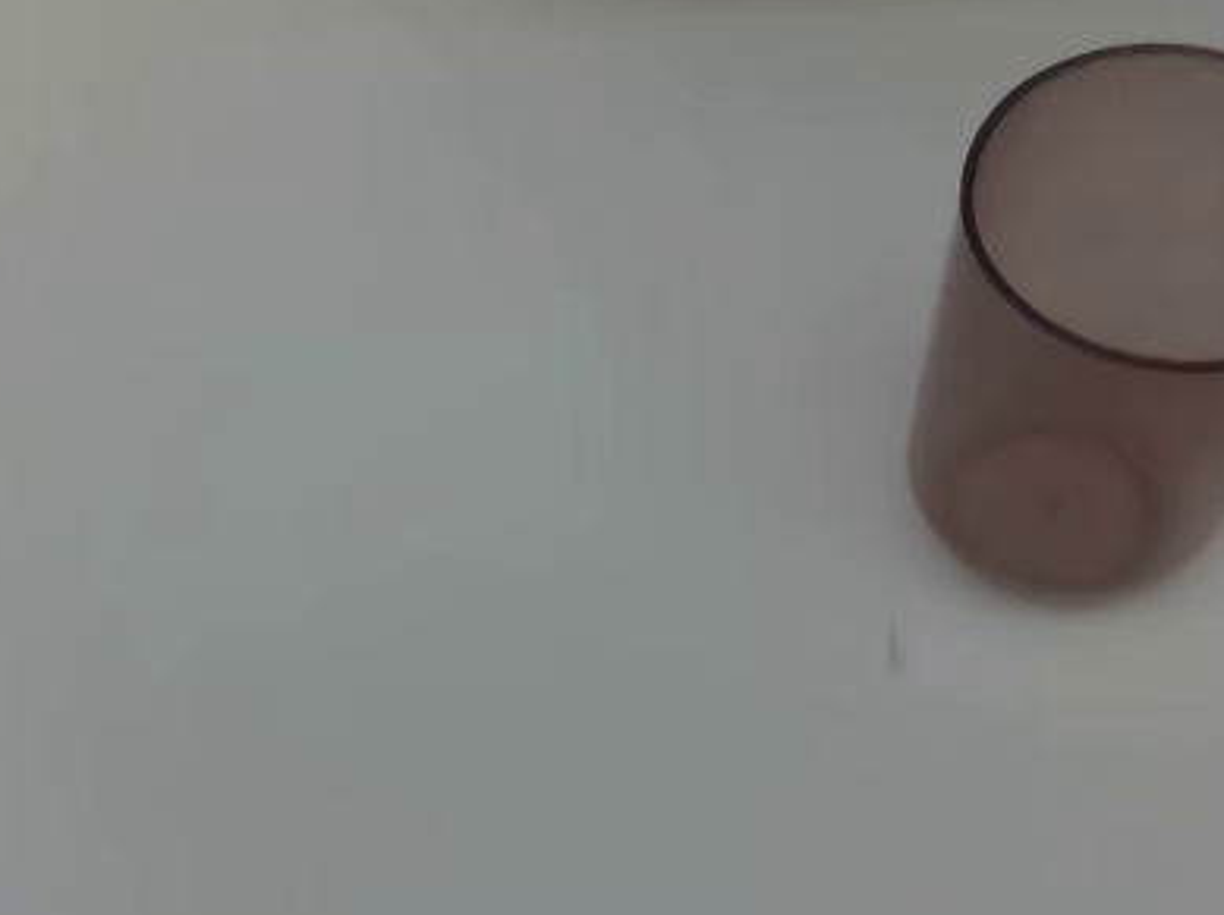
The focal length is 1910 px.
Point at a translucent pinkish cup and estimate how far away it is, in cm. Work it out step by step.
Position in the image: (1153, 271)
Opposite edges: (1091, 590), (1198, 50)
Size in pixels = √((1198 - 1091)² + (590 - 50)²) = 550 px
Actual size ≈ 10.2 cm
Depth = focal length × actual size / size in pixels = 1910 × 10.2 / 550 = 35.4 cm
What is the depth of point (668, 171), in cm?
44.9
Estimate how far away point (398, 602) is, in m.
0.406
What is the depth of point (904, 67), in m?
0.455
